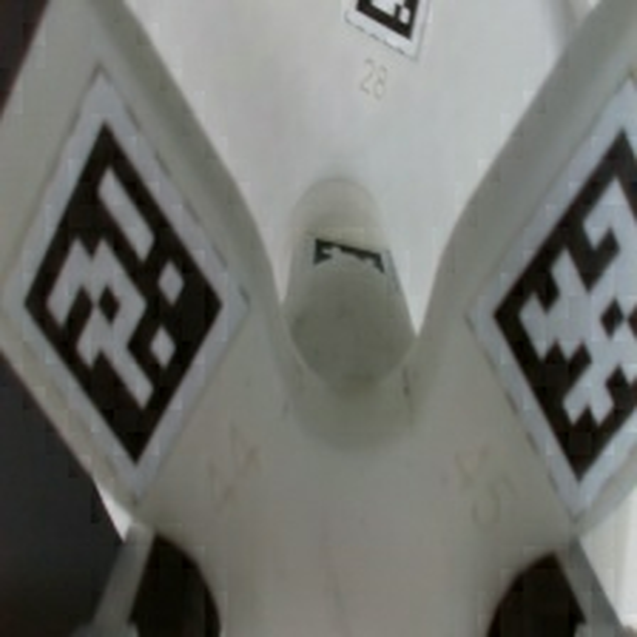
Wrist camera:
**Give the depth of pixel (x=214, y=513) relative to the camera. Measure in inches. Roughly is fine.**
Around 3 in.

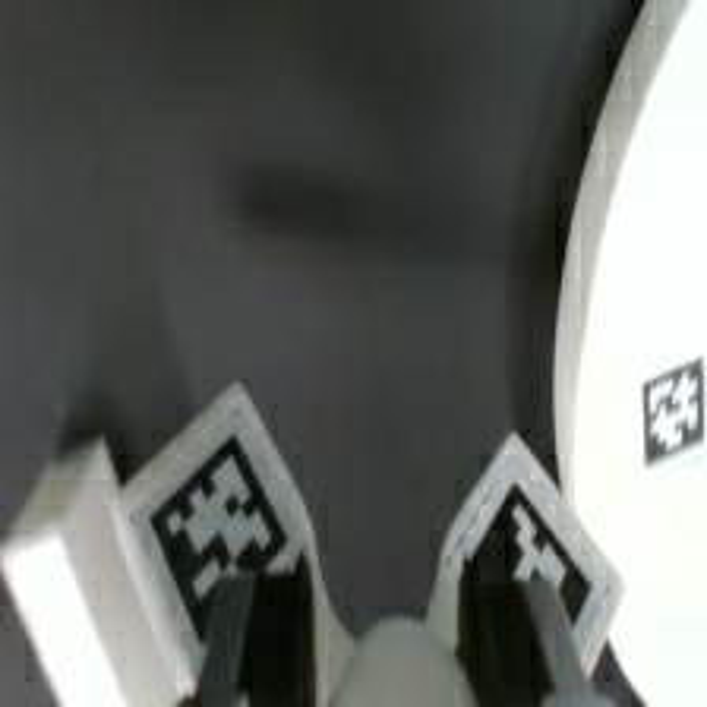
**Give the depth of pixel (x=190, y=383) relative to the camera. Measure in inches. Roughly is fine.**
Around 7 in.

